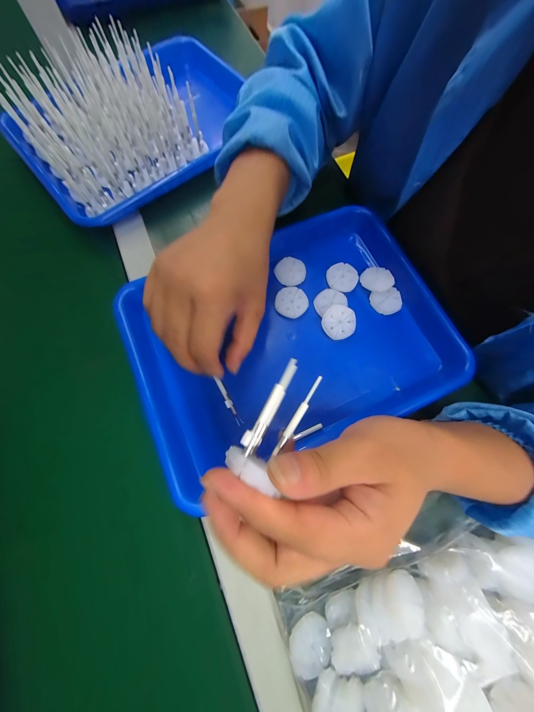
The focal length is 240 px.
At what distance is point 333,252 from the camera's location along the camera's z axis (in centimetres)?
32.3

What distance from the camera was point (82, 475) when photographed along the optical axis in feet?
2.13

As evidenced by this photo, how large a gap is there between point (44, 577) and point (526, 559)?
829 millimetres

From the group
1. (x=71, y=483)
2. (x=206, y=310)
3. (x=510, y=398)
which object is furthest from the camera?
(x=71, y=483)

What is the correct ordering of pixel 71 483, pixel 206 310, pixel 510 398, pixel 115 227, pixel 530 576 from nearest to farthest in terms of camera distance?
pixel 206 310
pixel 530 576
pixel 510 398
pixel 115 227
pixel 71 483

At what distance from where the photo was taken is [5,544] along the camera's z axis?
52.7cm

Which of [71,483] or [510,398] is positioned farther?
[71,483]

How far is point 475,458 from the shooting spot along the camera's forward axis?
170mm

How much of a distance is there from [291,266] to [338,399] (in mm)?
169

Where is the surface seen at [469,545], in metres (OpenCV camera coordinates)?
(0.178, 0.166, 0.209)

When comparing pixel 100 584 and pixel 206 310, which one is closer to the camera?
pixel 206 310

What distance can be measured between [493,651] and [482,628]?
16 millimetres

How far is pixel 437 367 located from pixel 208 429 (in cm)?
26.1

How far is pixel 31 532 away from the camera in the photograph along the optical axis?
55.5cm

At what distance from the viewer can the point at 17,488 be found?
58.1 cm

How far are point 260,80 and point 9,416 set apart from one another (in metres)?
0.85

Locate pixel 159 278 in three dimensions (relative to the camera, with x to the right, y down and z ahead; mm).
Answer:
(-82, -59, 182)

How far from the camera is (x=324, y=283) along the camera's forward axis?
0.992 feet

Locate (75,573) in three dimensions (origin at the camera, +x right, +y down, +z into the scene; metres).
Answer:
(-0.429, 0.485, 0.533)

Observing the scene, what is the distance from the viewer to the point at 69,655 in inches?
17.34

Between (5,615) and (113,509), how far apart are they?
22.1 centimetres

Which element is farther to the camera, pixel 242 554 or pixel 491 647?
pixel 491 647

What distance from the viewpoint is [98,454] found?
68.5 cm
